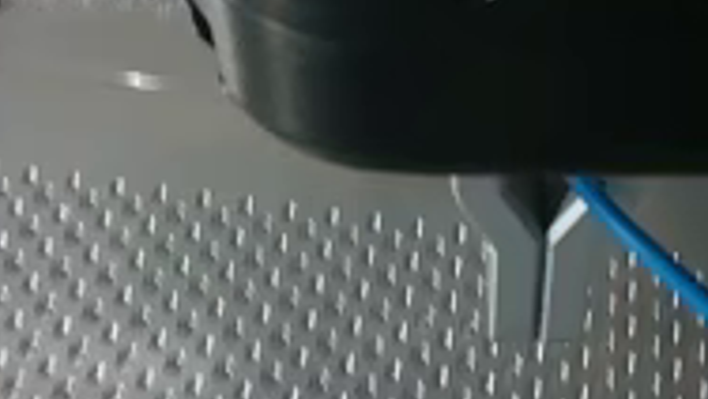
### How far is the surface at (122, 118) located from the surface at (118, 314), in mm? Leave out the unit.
116

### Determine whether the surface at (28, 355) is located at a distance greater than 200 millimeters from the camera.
Yep.

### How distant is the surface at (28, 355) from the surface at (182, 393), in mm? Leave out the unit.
68

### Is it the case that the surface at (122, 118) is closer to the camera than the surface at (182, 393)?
Nope.

